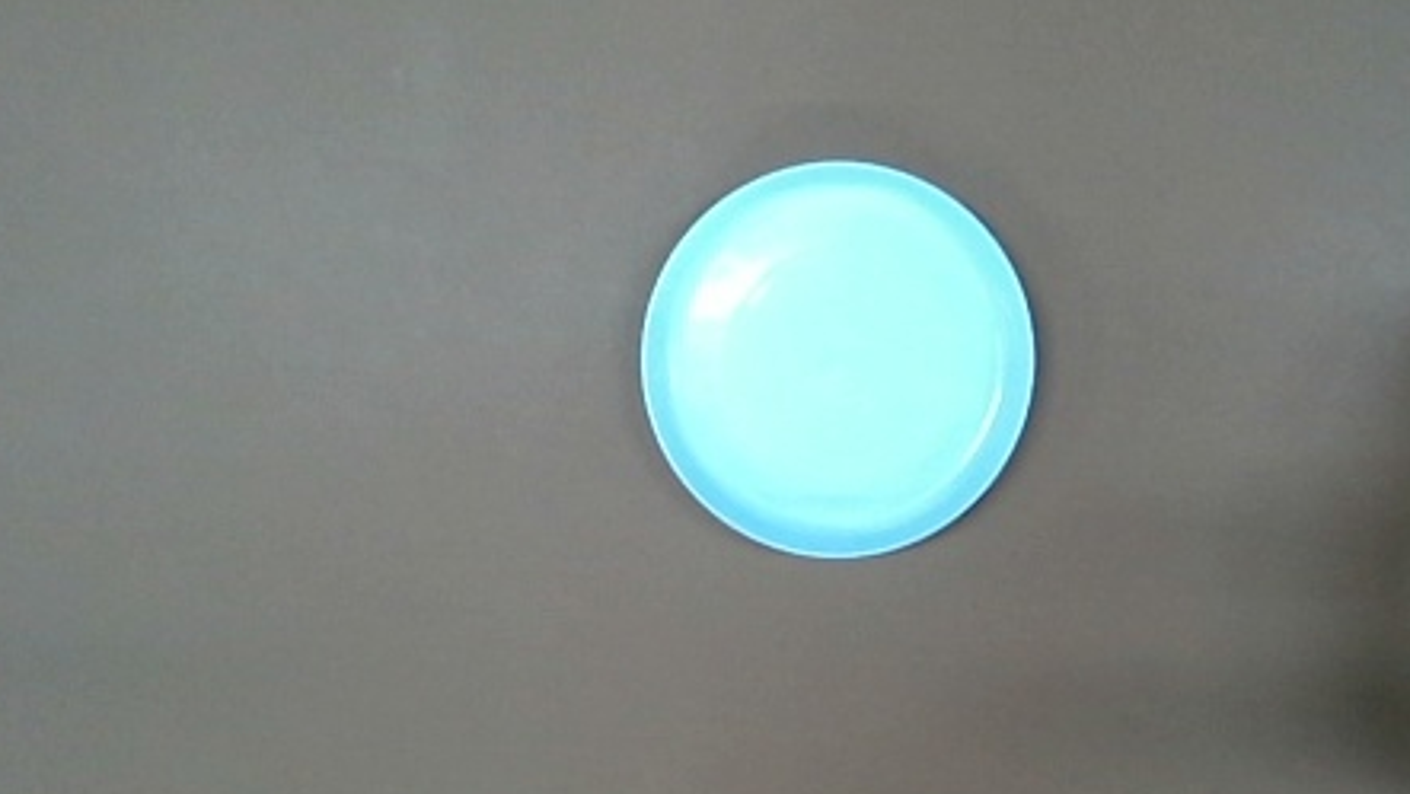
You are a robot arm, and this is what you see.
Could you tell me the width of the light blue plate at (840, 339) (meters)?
Roughly 0.184 meters.
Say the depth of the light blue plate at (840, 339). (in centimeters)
Roughly 59.4 centimeters.
